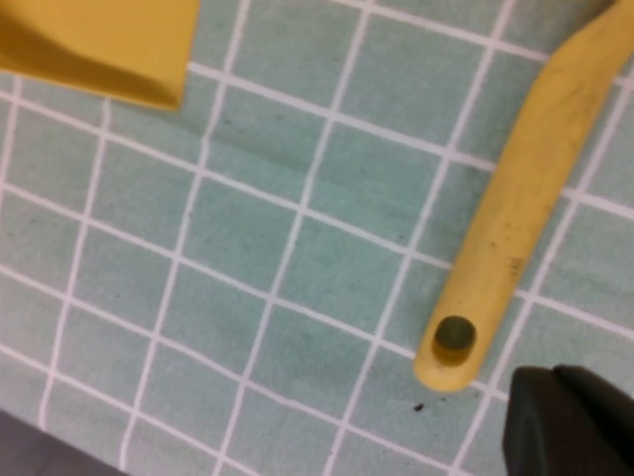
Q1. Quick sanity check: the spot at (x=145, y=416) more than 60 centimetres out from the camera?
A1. No

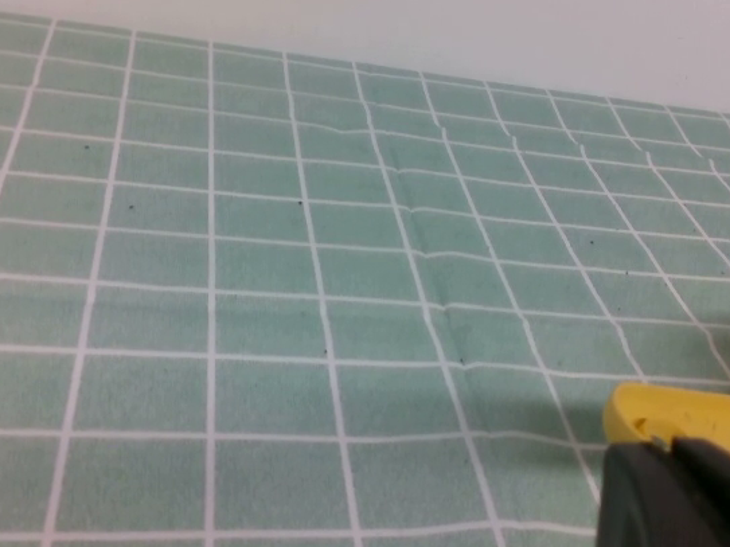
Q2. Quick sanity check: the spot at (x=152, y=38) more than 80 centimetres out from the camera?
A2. No

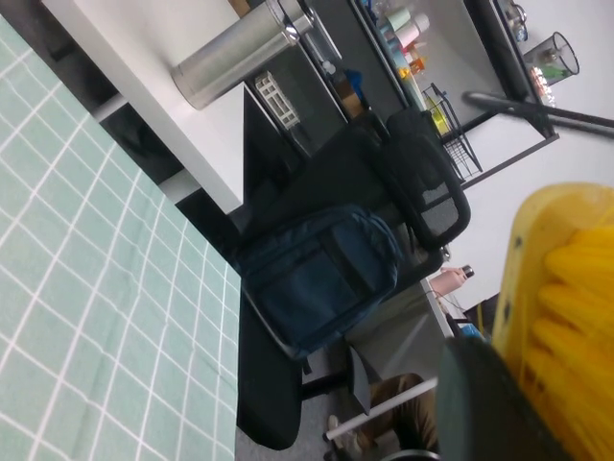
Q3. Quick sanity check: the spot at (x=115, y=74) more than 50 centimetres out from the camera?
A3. Yes

